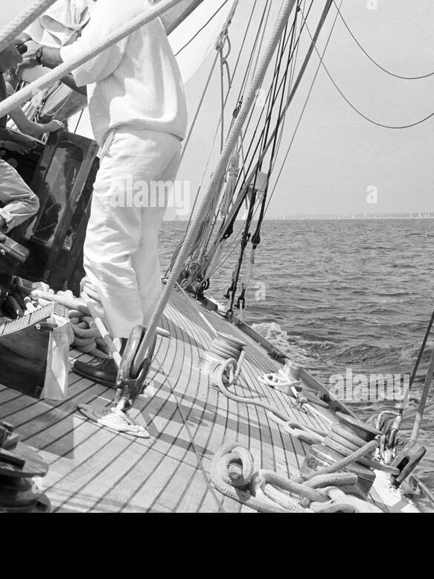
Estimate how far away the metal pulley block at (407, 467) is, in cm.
397.5
